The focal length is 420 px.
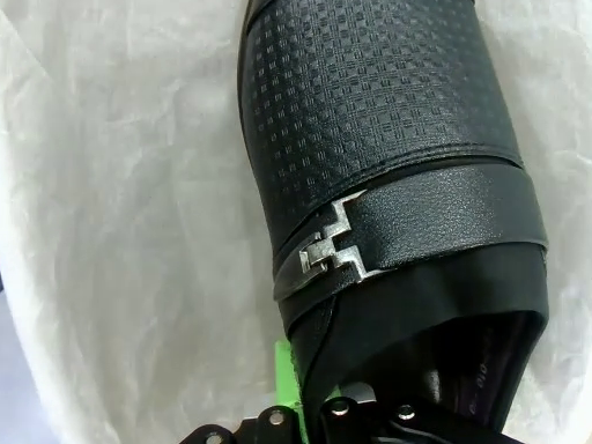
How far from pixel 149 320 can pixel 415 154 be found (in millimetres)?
158

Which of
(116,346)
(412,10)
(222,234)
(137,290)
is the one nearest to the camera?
(412,10)

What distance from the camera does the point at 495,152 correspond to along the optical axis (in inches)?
4.05

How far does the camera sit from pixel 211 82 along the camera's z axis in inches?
8.40

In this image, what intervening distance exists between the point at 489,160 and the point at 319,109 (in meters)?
0.048

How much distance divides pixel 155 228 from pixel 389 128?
14.9 centimetres

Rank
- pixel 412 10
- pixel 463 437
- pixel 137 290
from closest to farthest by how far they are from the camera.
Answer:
pixel 463 437 < pixel 412 10 < pixel 137 290

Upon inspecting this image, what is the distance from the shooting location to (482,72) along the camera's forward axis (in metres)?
0.114

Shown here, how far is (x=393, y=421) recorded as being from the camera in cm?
9.6

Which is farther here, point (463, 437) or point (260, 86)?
point (260, 86)

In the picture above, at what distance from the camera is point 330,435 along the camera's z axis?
0.093 metres

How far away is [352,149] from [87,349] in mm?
118

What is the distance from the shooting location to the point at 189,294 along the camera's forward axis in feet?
0.775

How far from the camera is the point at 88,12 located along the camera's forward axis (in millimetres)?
142

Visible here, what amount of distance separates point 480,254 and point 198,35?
0.182m

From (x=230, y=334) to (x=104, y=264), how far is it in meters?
0.105

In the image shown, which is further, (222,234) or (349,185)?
(222,234)

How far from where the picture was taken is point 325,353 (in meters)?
0.107

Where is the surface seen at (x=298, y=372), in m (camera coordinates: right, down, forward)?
(0.001, 0.044, 0.116)

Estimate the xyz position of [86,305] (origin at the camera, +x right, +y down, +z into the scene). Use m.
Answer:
(-0.080, 0.032, 0.144)

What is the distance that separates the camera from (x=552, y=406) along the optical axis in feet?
0.505

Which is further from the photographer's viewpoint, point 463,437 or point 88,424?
point 88,424

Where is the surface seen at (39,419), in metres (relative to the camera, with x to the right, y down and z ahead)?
(-0.971, 0.752, 1.267)
